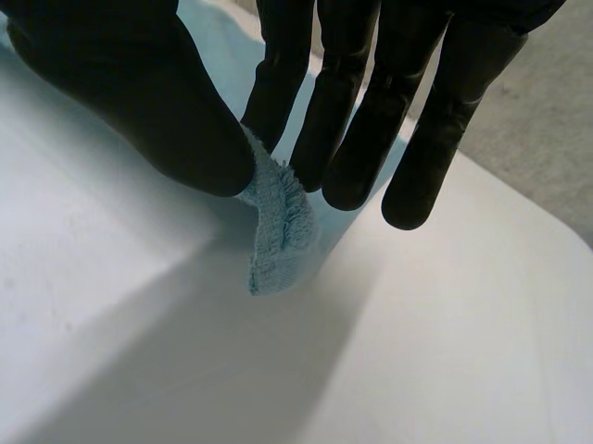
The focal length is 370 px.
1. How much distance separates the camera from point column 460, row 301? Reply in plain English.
Point column 460, row 301 has a depth from the camera of 26.6 cm.
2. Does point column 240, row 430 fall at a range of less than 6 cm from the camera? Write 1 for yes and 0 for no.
0
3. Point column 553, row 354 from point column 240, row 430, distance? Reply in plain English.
Going straight from point column 553, row 354 to point column 240, row 430 covers 25.8 cm.
